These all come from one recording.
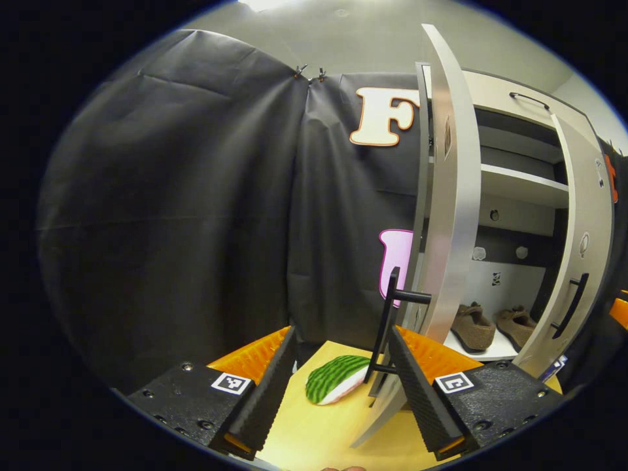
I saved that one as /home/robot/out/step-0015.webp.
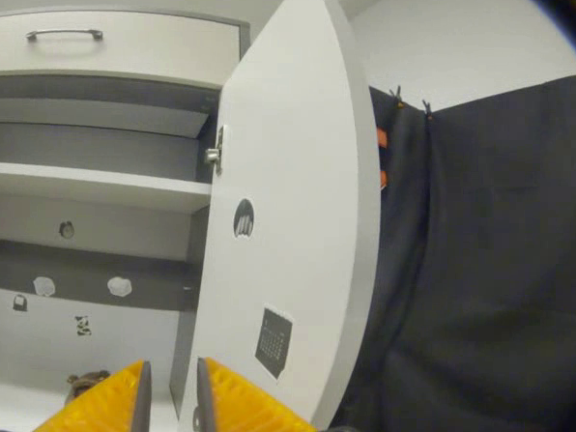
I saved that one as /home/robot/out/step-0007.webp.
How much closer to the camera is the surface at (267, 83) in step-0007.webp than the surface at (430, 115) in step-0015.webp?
7.4 centimeters
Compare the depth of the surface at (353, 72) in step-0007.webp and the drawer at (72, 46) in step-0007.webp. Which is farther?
the drawer at (72, 46) in step-0007.webp
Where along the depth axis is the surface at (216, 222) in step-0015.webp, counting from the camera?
48.5 centimeters
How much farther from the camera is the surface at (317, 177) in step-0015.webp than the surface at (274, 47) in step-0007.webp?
51.9 centimeters
